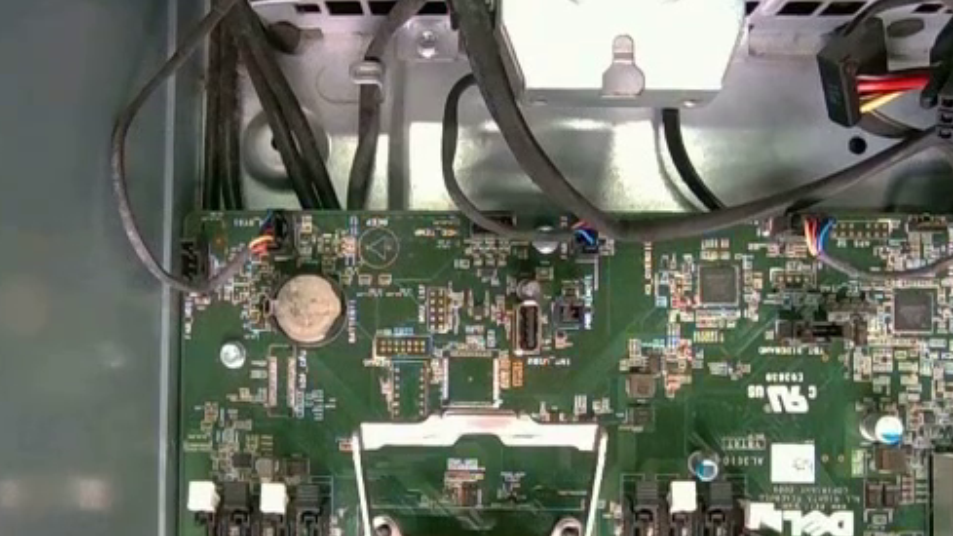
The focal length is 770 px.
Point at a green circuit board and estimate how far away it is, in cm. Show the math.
Pixel: (716, 353)
Endpoints: (183, 478), (929, 489)
Size in the image = √((929 - 183)² + (489 - 478)²) = 746 px
Real size ≈ 22.4 cm
Distance = focal length · real size / size in the image = 770 · 22.4 / 746 = 23.1 cm
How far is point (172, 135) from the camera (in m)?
0.231
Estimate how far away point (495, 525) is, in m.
0.231
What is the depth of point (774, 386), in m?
0.230
